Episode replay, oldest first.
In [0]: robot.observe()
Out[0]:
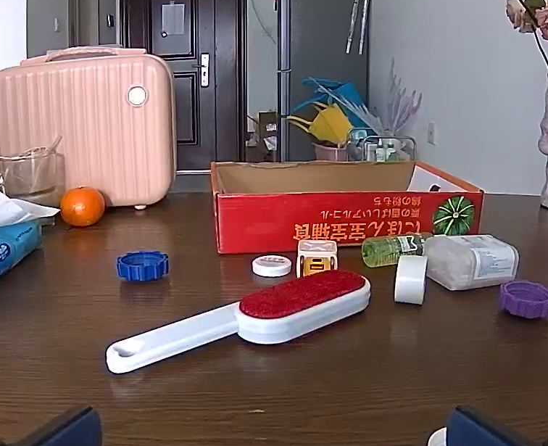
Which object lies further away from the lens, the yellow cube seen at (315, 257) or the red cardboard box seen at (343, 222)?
the red cardboard box

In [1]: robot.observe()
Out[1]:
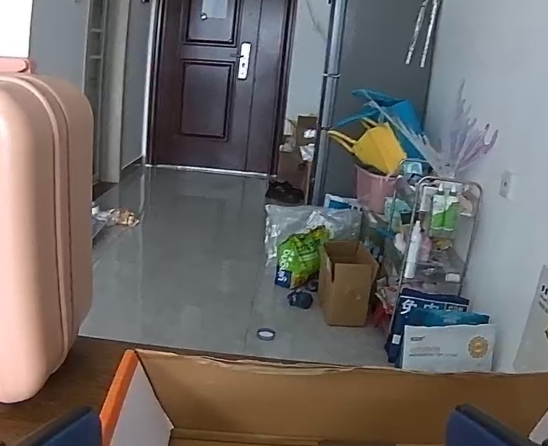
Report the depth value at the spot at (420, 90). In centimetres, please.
279.6 cm

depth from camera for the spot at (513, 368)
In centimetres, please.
140.1 cm

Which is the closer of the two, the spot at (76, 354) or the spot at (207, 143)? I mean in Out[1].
the spot at (76, 354)

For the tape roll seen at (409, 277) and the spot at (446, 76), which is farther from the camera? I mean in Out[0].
the spot at (446, 76)

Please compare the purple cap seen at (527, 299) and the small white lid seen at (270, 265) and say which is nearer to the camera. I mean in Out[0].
the purple cap

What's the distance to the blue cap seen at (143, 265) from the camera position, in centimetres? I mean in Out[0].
53.7 cm

